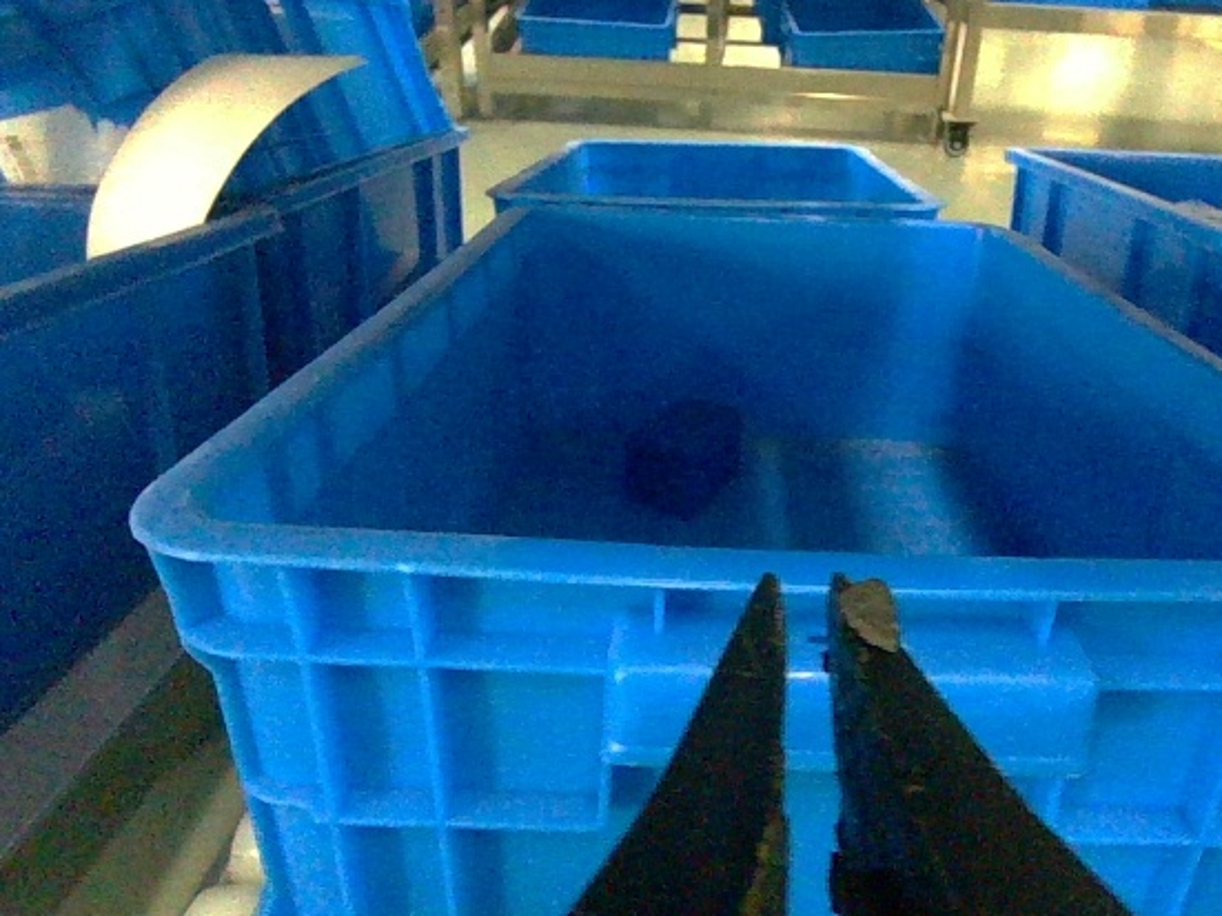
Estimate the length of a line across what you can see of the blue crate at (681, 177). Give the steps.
True size ≈ 31.7 cm
Endpoints: (515, 175), (908, 181)
Size in the image = sqrt((908 - 515)^2 + (181 - 175)^2) = 393 px
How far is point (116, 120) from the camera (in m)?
0.570
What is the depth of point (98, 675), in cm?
35.7
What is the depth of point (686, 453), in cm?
50.2
